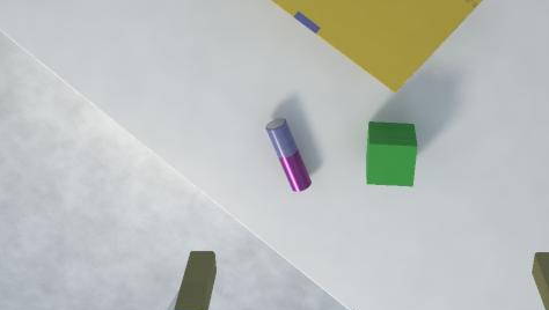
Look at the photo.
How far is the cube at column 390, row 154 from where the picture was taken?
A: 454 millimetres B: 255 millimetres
A
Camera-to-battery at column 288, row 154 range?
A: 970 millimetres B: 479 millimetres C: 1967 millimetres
B
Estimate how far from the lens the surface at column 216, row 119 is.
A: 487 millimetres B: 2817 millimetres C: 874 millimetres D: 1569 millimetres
A
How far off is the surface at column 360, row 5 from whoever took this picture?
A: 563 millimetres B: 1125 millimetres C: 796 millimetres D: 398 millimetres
D
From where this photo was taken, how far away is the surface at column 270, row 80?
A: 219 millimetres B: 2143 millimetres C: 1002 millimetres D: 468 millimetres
D
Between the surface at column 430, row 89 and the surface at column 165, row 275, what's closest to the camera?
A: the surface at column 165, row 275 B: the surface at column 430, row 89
B
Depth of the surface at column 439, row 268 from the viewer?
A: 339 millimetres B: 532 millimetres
B
